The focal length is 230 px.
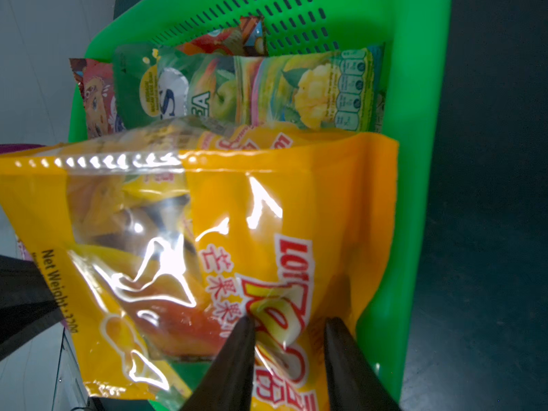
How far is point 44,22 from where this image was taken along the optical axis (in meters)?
0.401

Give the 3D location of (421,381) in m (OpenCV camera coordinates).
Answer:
(0.099, 0.110, 0.153)

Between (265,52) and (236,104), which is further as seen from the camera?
(265,52)

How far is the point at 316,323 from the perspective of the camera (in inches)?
3.43

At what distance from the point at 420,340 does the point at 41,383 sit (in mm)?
853

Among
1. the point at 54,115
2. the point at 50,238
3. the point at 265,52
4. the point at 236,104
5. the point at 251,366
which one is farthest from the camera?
the point at 54,115

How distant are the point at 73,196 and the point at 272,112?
10.1cm

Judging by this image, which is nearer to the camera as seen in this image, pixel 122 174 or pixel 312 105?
pixel 122 174

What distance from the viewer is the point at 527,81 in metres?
0.130

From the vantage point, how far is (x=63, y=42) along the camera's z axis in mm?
425

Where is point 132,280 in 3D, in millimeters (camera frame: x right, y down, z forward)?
(-61, 30, 102)

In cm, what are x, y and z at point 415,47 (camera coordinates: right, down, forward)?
(5.4, -5.6, 8.5)

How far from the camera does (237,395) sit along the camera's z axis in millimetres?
67

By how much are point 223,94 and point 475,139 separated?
16.1 cm

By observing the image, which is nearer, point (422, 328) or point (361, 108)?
point (361, 108)

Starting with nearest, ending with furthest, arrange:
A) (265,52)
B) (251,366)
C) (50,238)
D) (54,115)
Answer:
1. (251,366)
2. (50,238)
3. (265,52)
4. (54,115)

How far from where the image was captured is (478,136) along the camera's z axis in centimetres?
14.2

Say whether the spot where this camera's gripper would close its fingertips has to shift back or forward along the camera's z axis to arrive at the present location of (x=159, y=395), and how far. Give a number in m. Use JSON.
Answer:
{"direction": "forward", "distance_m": 0.027}

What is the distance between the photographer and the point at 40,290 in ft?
0.400

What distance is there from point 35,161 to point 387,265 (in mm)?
146

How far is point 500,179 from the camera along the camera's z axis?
0.444 feet

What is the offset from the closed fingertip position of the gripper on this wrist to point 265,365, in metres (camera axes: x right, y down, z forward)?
(-0.010, 0.008, -0.005)

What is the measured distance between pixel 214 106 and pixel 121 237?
8.8 centimetres

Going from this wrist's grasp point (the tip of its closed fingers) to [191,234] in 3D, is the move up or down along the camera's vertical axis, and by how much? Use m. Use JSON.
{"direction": "up", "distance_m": 0.040}

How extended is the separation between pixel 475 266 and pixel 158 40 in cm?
29.9

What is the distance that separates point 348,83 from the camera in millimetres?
121

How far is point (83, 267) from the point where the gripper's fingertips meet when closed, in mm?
99
